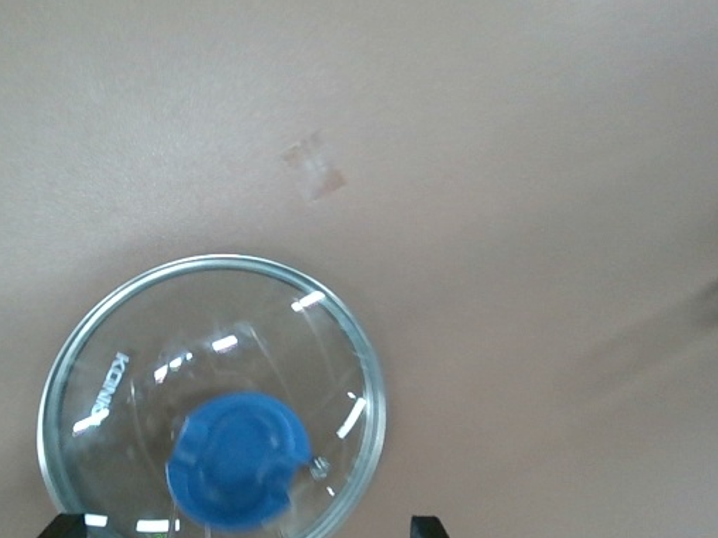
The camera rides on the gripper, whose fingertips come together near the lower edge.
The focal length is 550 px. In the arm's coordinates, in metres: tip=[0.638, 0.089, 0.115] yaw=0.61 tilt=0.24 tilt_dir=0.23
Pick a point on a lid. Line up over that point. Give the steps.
Lid: at (214, 405)
Spot straight below the gripper: (224, 438)
Gap right in the picture ≈ -0.004 m
Gap up in the picture ≈ 0.015 m
Picture right, in the arm's axes = (cos(yaw), sin(yaw)) = (cos(0.61), sin(0.61)) = (0.820, 0.573)
Picture up, in the arm's axes = (-sin(yaw), cos(yaw)) = (-0.573, 0.820)
Move = gap right * picture right + gap up * picture up = -0.004 * (0.820, 0.573) + 0.015 * (-0.573, 0.820) = (-0.012, 0.010) m
Target = tip + move = (0.638, 0.089) + (-0.012, 0.010) = (0.626, 0.099) m
Distance to move = sqrt((-0.012)^2 + 0.010^2) = 0.016 m
Lined up already (within 0.02 m)? 0.016 < 0.02, so yes
